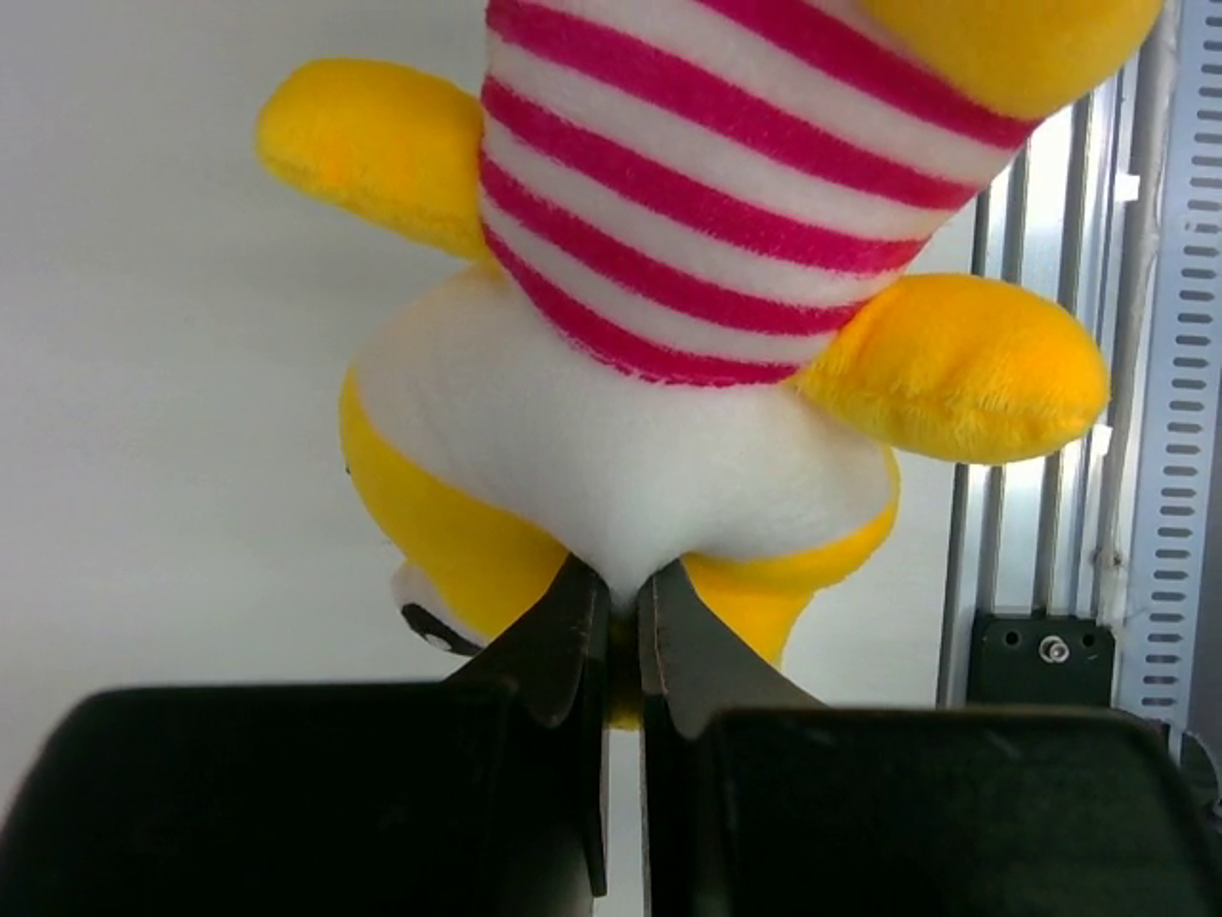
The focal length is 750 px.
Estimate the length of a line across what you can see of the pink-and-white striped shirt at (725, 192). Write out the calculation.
True size ≈ 7.2 cm
Edge pixels: (482, 192), (978, 192)
Size in the image = 978 − 482 = 496 px
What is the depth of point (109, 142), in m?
0.33
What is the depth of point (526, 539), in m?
0.14
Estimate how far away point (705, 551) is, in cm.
12.5
